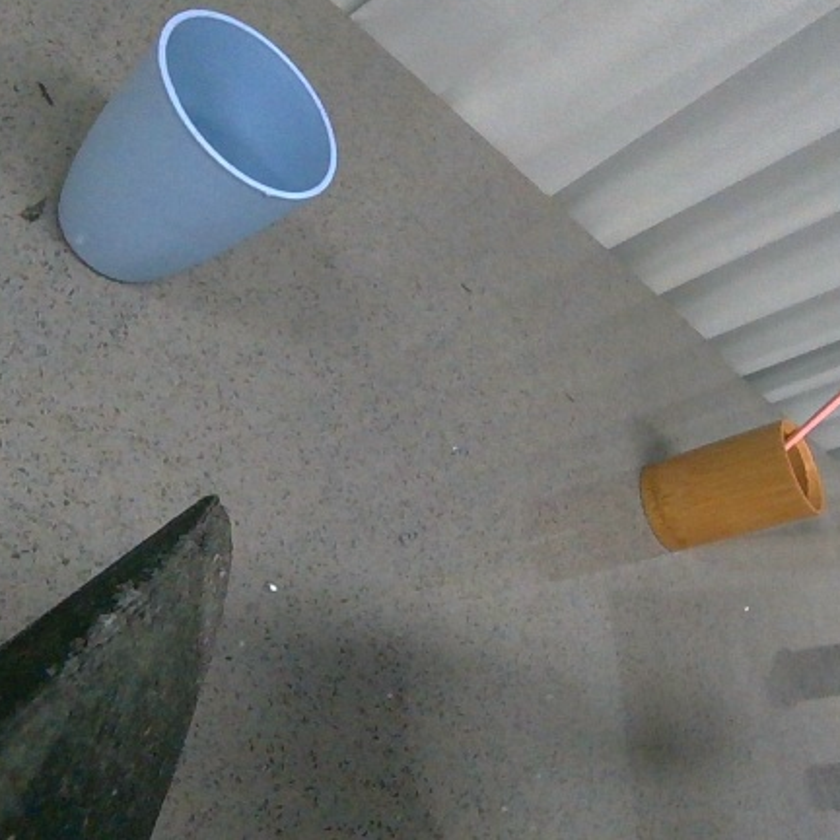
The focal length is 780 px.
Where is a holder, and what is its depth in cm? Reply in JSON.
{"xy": [730, 487], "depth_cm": 60.7}
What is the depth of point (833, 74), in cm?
63.6
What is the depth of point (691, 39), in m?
0.609
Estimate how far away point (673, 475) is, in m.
0.641
